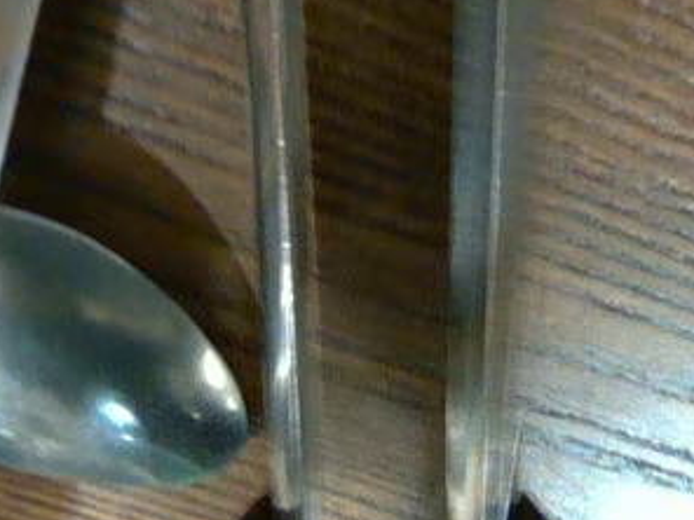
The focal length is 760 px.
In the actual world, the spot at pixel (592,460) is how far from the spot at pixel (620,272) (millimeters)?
25 mm.
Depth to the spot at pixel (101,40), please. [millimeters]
76 mm.
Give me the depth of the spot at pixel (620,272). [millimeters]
81 mm.
